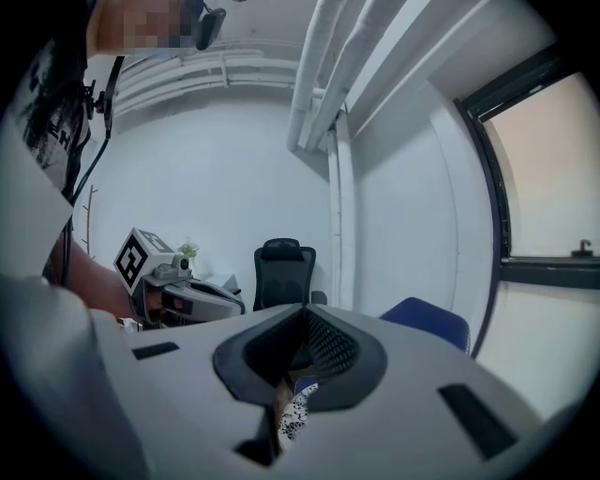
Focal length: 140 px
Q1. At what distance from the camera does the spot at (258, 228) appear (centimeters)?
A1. 126.5 cm

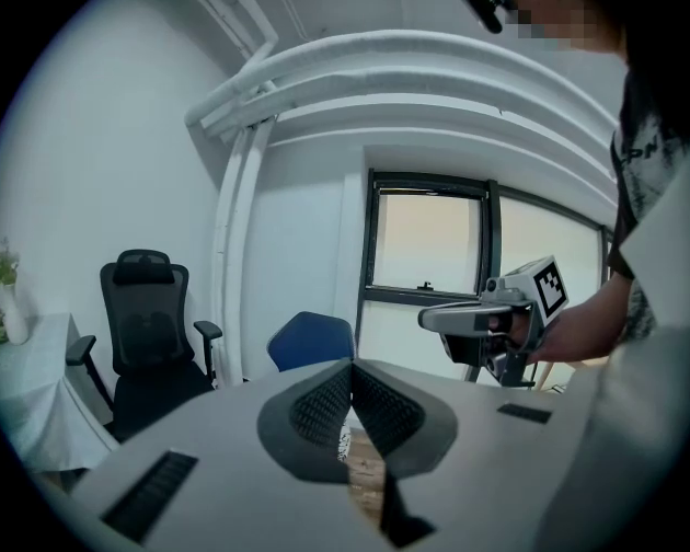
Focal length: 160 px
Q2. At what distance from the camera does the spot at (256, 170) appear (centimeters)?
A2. 83.9 cm

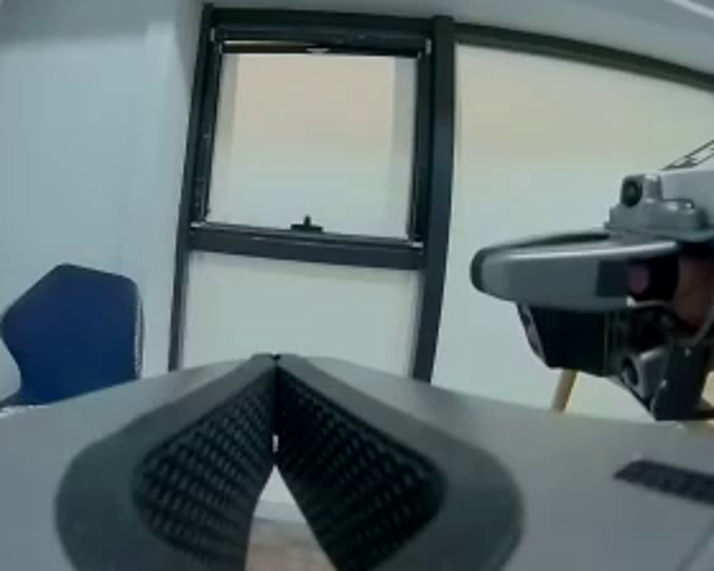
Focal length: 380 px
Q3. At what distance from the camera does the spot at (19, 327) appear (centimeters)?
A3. 82.4 cm

